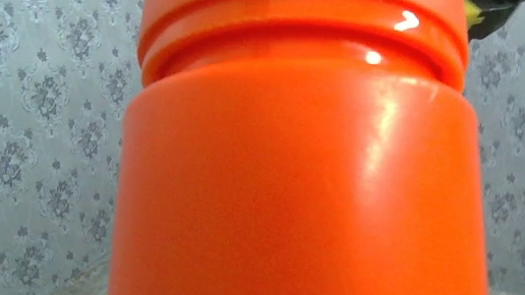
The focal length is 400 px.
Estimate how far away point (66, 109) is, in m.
0.49
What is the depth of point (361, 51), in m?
0.05
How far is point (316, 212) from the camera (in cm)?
4.7
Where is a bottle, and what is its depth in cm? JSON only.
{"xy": [299, 269], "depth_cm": 4.6}
